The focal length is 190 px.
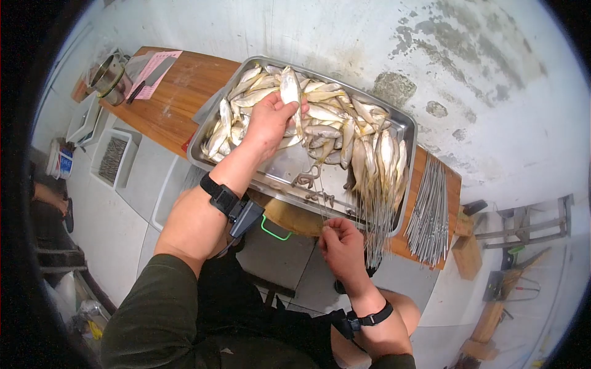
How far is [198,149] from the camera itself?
1.388 ft

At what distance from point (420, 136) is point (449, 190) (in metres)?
0.266

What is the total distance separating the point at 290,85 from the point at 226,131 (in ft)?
0.814

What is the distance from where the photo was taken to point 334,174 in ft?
1.652

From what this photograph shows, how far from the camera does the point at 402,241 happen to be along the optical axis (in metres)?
0.570

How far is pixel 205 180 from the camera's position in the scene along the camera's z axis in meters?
0.264

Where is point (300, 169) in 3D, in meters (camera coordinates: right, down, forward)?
(-0.041, -0.043, 0.486)

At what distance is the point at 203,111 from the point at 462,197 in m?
1.910

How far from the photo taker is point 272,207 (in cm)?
45.5

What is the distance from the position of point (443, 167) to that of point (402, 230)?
1.161ft

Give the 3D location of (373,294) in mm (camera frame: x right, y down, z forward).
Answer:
(99, 190, 278)

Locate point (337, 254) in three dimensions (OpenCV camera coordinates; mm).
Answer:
(35, 113, 294)

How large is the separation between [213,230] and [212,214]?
0.081ft

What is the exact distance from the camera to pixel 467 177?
0.691 meters

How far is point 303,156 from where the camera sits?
0.494 meters

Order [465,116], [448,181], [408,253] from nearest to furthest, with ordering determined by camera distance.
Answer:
[465,116]
[408,253]
[448,181]

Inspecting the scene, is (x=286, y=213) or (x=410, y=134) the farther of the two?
(x=410, y=134)

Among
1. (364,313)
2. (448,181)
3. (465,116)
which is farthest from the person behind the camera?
(448,181)

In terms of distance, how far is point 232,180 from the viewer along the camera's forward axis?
27.0 centimetres

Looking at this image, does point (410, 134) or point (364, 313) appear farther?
point (410, 134)

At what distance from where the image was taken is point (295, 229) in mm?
456

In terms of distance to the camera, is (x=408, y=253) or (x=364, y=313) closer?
(x=364, y=313)

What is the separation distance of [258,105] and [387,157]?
1.076 feet
